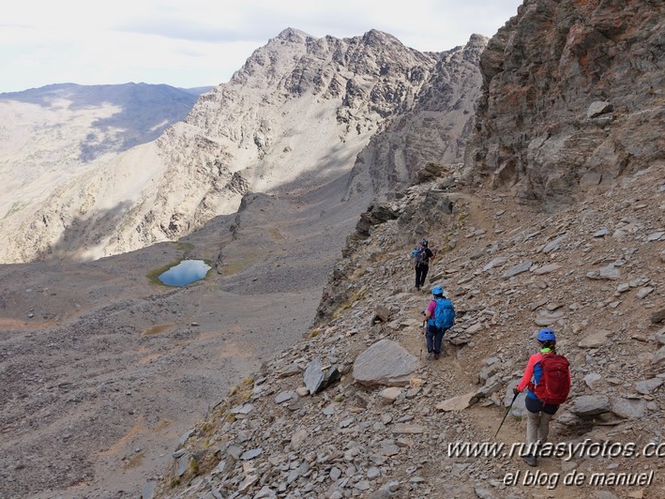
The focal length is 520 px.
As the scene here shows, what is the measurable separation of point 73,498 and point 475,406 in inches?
835

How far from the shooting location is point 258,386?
16301 mm

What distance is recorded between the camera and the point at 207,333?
47704mm

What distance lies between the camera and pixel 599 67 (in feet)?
63.2

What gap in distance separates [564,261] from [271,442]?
346 inches

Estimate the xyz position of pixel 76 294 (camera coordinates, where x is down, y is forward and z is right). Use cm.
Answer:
(526, 6057, -2959)

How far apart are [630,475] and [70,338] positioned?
47.0 meters

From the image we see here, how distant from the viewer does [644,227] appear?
1263cm

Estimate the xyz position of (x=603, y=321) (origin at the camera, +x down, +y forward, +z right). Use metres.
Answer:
(1.46, 10.51, 5.52)

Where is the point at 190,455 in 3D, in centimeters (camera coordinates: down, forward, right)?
(611, 1550, -420)

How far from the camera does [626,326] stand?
9957 mm

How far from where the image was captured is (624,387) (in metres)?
8.59

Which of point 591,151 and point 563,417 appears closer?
point 563,417

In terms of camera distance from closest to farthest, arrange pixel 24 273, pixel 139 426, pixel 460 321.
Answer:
1. pixel 460 321
2. pixel 139 426
3. pixel 24 273

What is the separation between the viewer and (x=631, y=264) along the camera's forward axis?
11.6 metres

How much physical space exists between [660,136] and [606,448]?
1160cm

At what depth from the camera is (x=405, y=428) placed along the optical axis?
34.5 feet

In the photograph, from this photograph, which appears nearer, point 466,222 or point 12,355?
point 466,222

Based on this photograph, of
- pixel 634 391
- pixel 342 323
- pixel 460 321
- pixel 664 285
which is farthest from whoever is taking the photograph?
pixel 342 323

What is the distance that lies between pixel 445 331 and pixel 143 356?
3583 centimetres

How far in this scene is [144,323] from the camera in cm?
5102

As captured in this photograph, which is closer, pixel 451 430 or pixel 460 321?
pixel 451 430

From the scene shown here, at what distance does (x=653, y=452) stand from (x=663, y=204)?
8.02 meters
